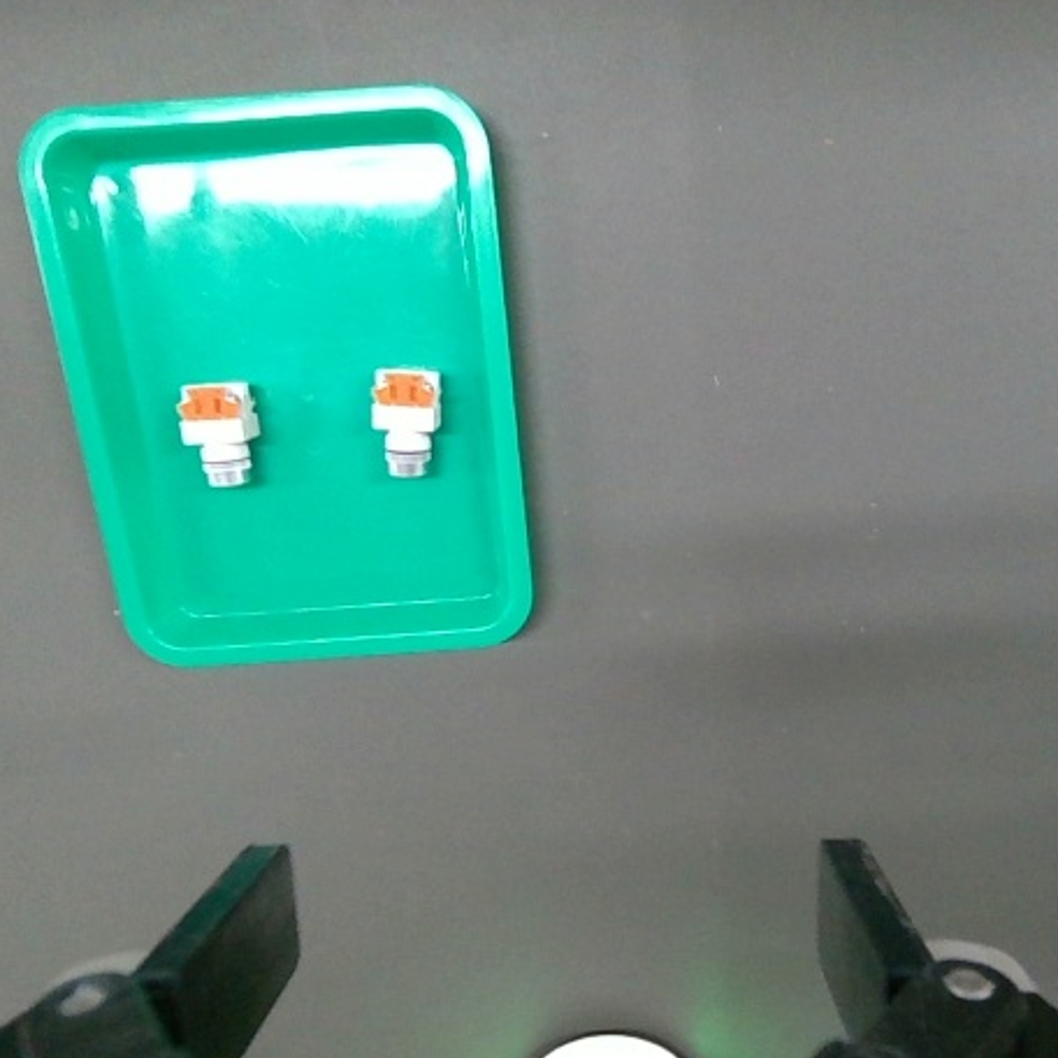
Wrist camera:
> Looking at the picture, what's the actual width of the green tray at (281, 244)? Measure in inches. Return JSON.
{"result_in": 10.3}
